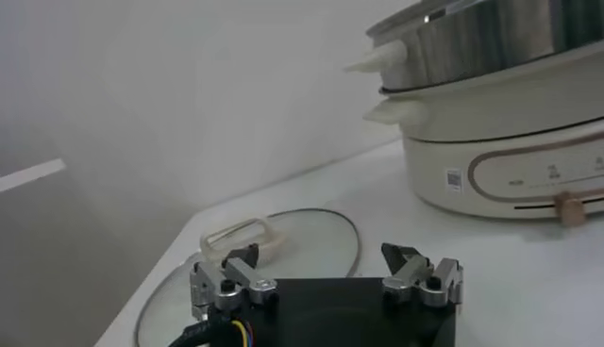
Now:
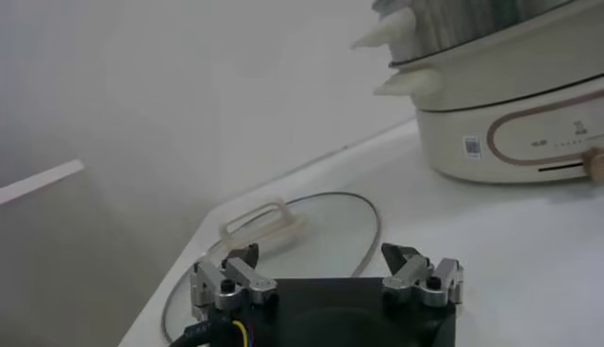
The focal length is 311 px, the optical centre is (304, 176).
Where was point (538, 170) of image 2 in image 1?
[514, 207]
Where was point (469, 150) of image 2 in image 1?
[450, 182]
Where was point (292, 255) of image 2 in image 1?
[271, 271]
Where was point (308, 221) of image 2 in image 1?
[289, 237]
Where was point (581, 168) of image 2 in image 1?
[553, 209]
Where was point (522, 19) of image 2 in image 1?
[507, 65]
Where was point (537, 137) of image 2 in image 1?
[514, 176]
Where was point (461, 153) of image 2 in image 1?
[443, 183]
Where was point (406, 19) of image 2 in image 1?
[398, 51]
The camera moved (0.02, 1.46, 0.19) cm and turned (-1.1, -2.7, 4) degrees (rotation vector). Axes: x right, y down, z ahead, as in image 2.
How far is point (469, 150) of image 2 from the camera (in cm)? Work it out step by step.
Match in image 1: (450, 182)
Lens distortion: small
Corrected for the turn = (450, 182) rotated by (1.1, 2.7, -4) degrees = (468, 165)
Parallax in y = 165 − 150 = 15 px
Pixels from centre = 165 − 176 = -11 px
Depth = (focal length × move down − pixels from centre × move ahead) ÷ parallax = (311 × 1.46 − (-11) × 0.19) ÷ 15 = (454.06 − (-2.09)) ÷ 15 = 456.15 ÷ 15 = 30.4 cm
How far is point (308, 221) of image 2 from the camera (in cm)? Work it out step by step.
Match in image 1: (289, 237)
Lens distortion: small
Corrected for the turn = (289, 237) rotated by (1.1, 2.7, -4) degrees = (308, 231)
Parallax in y = 231 − 221 = 10 px
Pixels from centre = 231 − 176 = 55 px
Depth = (focal length × move down − pixels from centre × move ahead) ÷ parallax = (311 × 1.46 − 55 × 0.19) ÷ 10 = (454.06 − 10.45) ÷ 10 = 443.61 ÷ 10 = 44.4 cm
